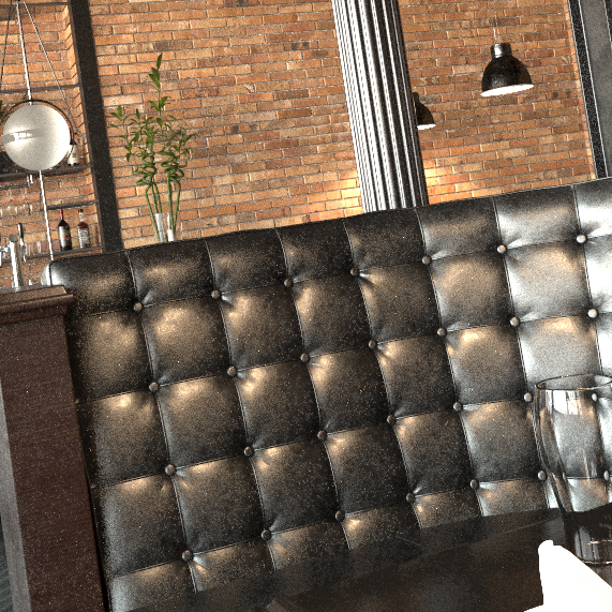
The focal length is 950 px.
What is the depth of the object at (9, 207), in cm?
664.2
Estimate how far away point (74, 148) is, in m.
6.732
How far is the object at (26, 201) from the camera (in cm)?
652.2
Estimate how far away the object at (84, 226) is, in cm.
672.6
